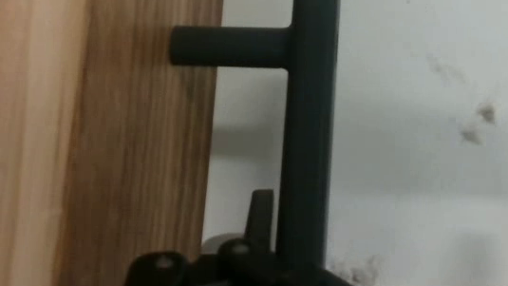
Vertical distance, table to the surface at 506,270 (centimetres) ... 0.0
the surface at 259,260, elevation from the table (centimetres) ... 12.5
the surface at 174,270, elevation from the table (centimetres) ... 13.3
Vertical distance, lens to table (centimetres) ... 24.9
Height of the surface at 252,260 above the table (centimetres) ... 12.5
